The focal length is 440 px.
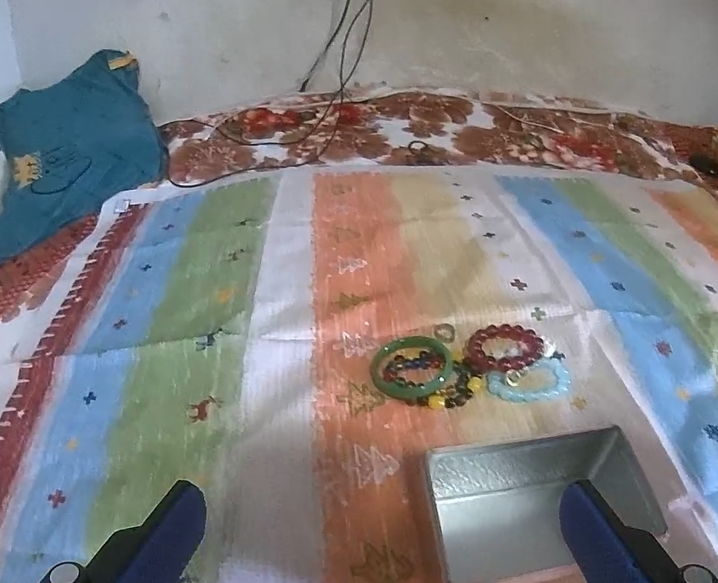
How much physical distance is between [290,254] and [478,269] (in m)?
0.22

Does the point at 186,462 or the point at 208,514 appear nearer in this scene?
the point at 208,514

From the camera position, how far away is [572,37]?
2.775 ft

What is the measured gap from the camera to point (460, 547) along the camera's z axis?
237 millimetres

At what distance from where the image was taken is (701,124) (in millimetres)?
912

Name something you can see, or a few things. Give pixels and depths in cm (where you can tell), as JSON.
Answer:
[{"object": "empty open metal tin", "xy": [516, 453], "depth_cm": 24.2}, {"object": "green bangle", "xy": [412, 364]}, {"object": "small ring", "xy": [444, 329]}, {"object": "teal garment", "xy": [78, 145], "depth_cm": 73.8}, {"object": "pale blue bracelet", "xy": [531, 386]}, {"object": "floral bedspread", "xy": [447, 124], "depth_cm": 86.6}]

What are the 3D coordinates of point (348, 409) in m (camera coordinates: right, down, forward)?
(-0.009, 0.094, 0.339)

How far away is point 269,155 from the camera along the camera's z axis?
80.0 centimetres

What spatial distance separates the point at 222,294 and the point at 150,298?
3.75 inches

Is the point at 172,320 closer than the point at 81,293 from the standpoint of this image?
Yes

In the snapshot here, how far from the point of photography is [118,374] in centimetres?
37.5

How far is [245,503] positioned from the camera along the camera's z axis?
0.27 meters

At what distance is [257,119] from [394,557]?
917mm

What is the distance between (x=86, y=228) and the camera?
65.7 cm

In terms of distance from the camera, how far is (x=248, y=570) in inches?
8.86

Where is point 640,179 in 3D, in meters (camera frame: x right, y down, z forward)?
(0.577, -0.260, 0.759)

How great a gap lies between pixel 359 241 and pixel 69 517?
0.43m

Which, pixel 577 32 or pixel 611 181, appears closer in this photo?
pixel 611 181
